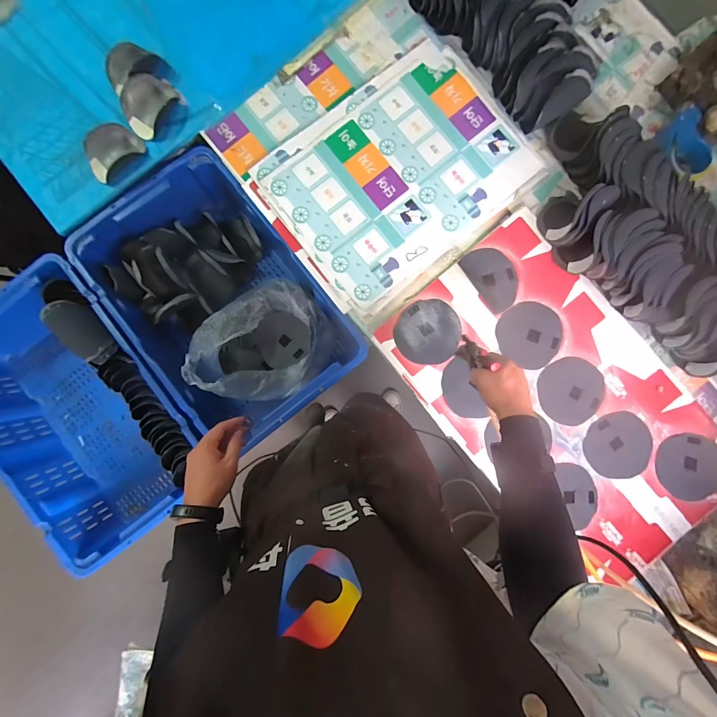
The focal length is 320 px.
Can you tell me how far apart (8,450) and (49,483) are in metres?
0.124

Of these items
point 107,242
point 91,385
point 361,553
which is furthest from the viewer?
point 91,385

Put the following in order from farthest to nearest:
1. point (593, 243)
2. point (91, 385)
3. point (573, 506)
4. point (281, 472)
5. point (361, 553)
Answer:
point (91, 385) > point (573, 506) > point (593, 243) > point (281, 472) > point (361, 553)

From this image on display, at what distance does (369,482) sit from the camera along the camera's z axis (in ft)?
1.387

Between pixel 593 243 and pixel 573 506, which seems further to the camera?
pixel 573 506

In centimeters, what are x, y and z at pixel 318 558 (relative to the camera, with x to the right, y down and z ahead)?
(-3.4, 17.1, 27.7)

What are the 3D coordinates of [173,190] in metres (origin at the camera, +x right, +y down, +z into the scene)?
(-0.469, -0.427, 0.824)

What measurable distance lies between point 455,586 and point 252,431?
61.8cm

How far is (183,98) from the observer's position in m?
0.794

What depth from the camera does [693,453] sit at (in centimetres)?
73.9

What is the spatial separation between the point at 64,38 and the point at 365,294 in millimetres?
1044

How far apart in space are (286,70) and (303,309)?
0.594 m

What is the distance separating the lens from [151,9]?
0.830 metres

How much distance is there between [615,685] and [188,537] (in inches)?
18.60

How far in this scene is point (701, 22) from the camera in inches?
31.62

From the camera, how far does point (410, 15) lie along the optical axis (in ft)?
2.630

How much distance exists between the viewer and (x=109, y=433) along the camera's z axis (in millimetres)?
940

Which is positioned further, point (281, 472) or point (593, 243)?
point (593, 243)

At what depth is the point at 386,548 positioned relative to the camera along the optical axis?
279 mm

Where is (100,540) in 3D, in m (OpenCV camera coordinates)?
(-0.689, 0.484, 0.866)

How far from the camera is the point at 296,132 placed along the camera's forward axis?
0.792 m

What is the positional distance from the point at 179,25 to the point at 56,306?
0.762m

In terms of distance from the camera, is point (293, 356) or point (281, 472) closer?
point (281, 472)
